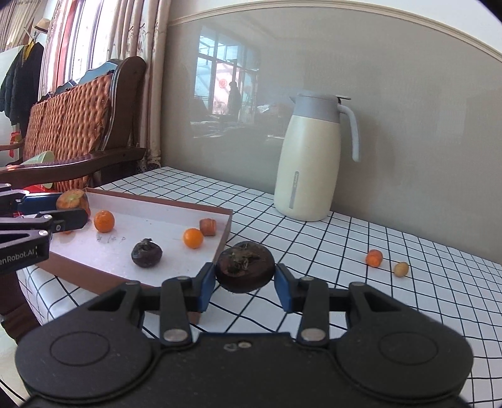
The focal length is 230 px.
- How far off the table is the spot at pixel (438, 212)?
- 7.4 cm
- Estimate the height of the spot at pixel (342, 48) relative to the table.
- 41.9 cm
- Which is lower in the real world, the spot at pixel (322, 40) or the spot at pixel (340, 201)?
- The spot at pixel (340, 201)
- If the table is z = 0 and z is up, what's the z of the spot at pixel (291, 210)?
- 2.0 cm
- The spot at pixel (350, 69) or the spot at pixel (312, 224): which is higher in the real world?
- The spot at pixel (350, 69)
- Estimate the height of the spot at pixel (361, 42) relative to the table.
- 44.6 cm
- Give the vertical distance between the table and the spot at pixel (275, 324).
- 0.0 cm
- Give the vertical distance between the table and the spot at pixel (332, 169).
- 11.9 cm
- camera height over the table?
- 21.3 cm
